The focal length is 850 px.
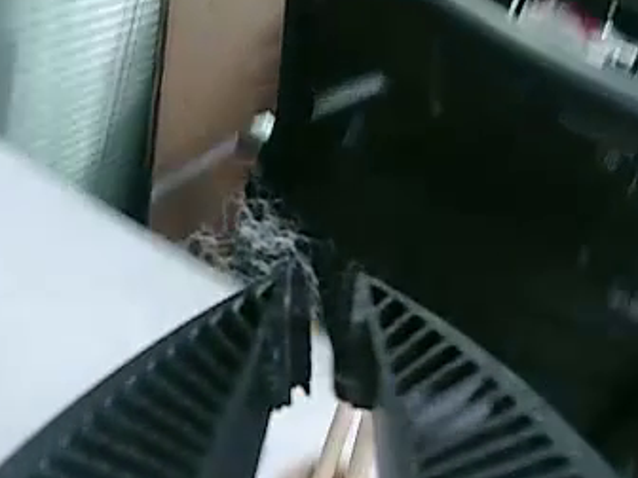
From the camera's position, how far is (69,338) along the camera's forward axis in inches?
18.31

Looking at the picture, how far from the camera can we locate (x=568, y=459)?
0.306ft

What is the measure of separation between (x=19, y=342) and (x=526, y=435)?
1.315 ft

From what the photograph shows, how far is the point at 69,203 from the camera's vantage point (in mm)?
540

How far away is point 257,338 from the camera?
11.7 cm

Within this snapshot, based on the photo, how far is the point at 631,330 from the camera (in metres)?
0.650

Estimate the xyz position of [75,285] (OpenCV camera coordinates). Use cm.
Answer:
(-13.7, 2.6, 49.3)

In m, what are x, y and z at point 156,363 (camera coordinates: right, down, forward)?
(-0.020, 0.015, 0.110)

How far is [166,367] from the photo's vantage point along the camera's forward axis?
109 millimetres

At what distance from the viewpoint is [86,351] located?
0.461 m

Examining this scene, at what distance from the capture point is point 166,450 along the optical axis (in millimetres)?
96

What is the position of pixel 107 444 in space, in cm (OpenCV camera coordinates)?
(-2.3, 2.2, 9.7)

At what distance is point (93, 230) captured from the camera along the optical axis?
52.8 cm
